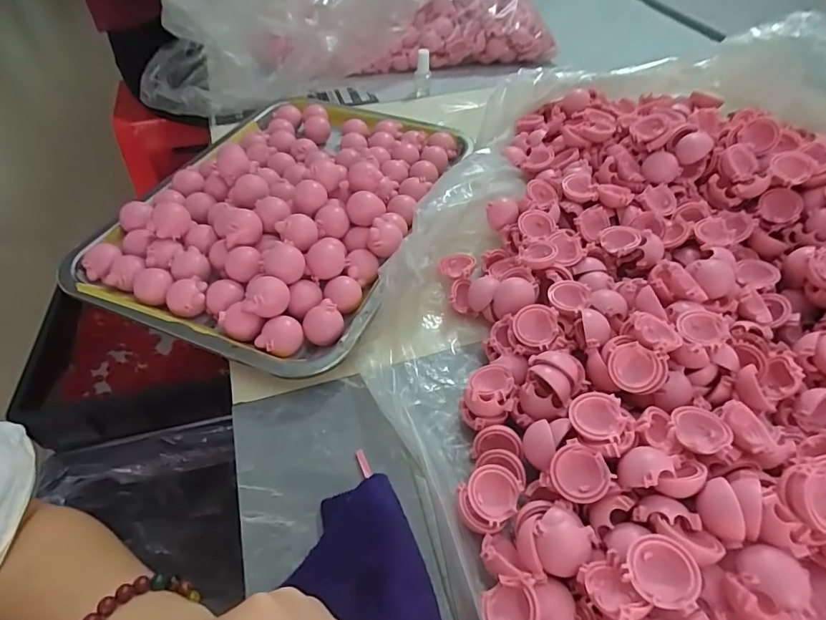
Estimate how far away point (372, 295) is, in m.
0.41
